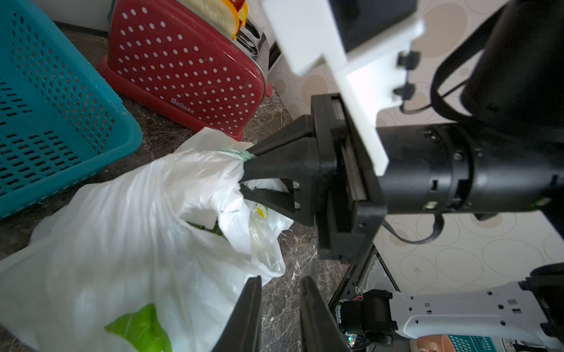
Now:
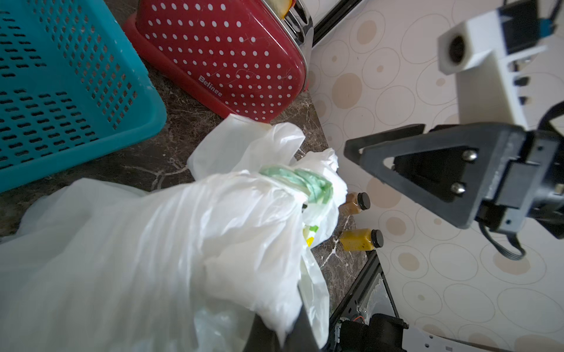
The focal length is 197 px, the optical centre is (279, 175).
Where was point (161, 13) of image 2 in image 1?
[128, 51]
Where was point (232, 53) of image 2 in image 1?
[195, 73]
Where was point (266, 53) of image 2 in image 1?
[225, 68]
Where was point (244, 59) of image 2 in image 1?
[207, 77]
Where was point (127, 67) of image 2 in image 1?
[103, 99]
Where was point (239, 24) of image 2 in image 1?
[196, 48]
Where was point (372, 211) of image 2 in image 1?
hidden
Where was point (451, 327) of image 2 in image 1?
[449, 292]
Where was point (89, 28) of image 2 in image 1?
[66, 73]
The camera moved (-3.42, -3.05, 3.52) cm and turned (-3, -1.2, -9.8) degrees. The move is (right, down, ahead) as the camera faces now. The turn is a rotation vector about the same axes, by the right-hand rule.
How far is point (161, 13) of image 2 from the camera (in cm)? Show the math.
In image 1: (128, 51)
Lens distortion: small, but non-square pixels can throw off triangulation
Estimated depth: about 26.6 cm
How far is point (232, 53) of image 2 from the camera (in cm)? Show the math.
In image 1: (195, 73)
Lens distortion: small, but non-square pixels can throw off triangulation
Estimated depth: about 28.9 cm
